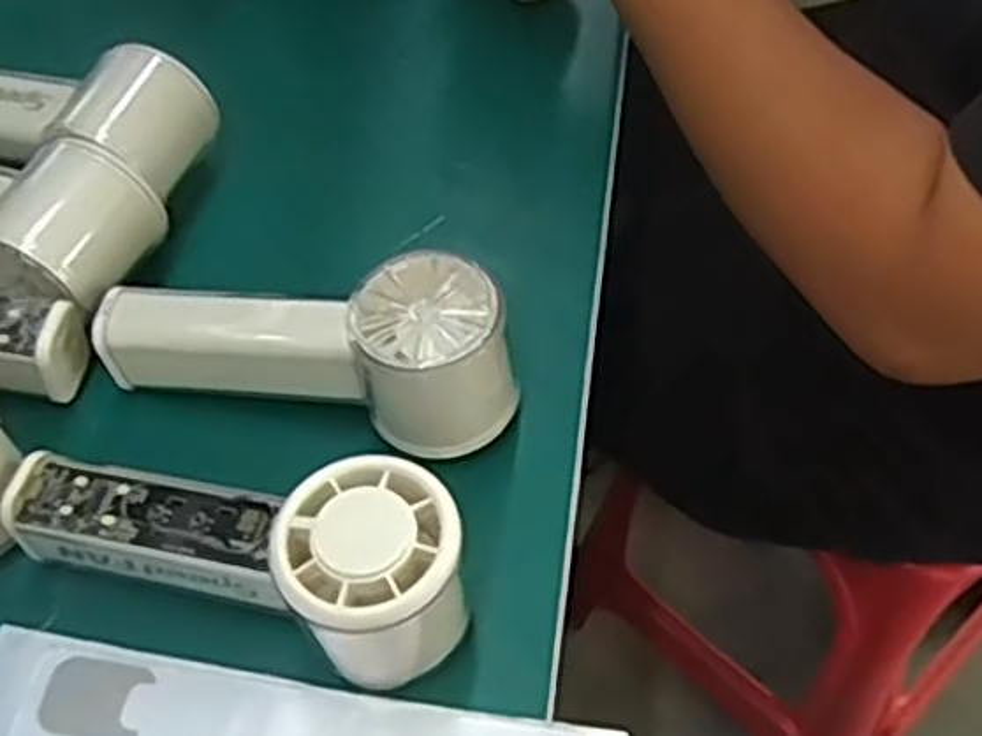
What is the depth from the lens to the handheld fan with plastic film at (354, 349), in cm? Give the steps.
Edge pixels: (97, 355), (504, 306)
True size parallel to the image plane ≈ 15.3 cm
Size in pixels = sqrt((504 - 97)^2 + (355 - 306)^2) = 410 px
Focal length ≈ 1050 px
Depth = focal length * true size / size in pixels = 1050 * 15.3 / 410 = 39.2 cm
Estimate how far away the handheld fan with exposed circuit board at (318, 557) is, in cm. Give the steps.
Edge pixels: (0, 522), (464, 531)
True size parallel to the image plane ≈ 15.3 cm
Size in pixels = sqrt((464 - 0)^2 + (531 - 522)^2) = 464 px
Depth = focal length * true size / size in pixels = 1050 * 15.3 / 464 = 34.6 cm
